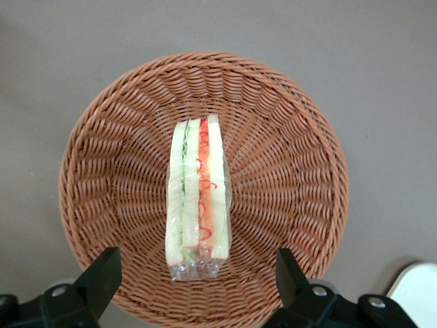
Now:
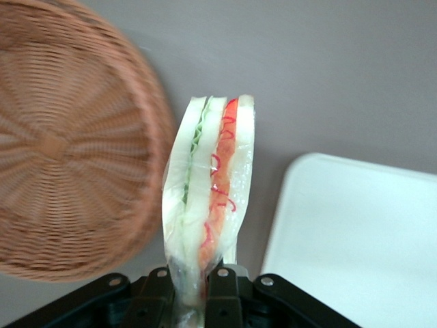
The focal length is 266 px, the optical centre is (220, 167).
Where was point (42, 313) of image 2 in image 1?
on the gripper
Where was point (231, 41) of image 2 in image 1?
[389, 148]
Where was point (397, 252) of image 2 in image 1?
out of view
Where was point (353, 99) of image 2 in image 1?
out of view
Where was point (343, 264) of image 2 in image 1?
out of view
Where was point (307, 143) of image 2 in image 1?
[423, 251]
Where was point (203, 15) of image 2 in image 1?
[375, 121]
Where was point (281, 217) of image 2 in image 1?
hidden
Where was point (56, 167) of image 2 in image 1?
hidden
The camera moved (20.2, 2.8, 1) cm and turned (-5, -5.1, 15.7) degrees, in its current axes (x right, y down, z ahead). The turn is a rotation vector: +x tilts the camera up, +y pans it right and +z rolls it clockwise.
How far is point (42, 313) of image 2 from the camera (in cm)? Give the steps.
Match in image 1: it moves with the camera, so can't triangulate
Depth by eye ~ 9.1 cm
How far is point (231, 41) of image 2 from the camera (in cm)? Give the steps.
Match in image 1: (389, 148)
Lens distortion: small
With the camera's turn undone = (389, 148) rotated by (5, 5.1, -15.7) degrees = (412, 70)
Parallax in x = 412 - 231 = 181 px
Pixels from centre = 412 - 220 = 192 px
Depth = (focal length * move right - pixels from centre * move ahead) / parallax = (266 * 20.2 - 192 * 1) / 181 = (5373.2 - 192) / 181 = 5181.2 / 181 = 28.6 cm
